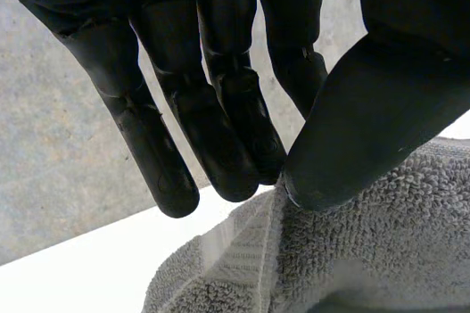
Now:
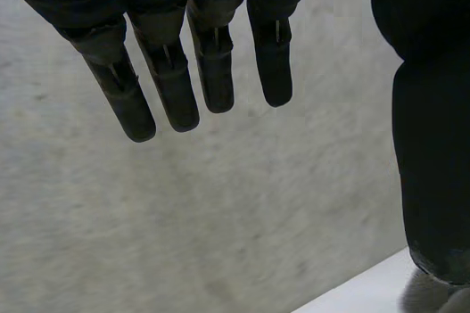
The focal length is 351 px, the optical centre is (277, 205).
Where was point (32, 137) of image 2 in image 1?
out of view
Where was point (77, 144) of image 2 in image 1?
out of view
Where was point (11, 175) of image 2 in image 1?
out of view
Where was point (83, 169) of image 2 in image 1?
out of view
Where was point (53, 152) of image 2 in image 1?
out of view
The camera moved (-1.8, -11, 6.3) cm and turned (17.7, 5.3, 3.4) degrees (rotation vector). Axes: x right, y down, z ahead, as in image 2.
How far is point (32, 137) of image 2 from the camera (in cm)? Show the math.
In image 1: out of view, so can't triangulate
Depth ≈ 51.5 cm
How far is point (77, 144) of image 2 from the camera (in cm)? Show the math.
In image 1: out of view, so can't triangulate
Depth ≈ 54.3 cm
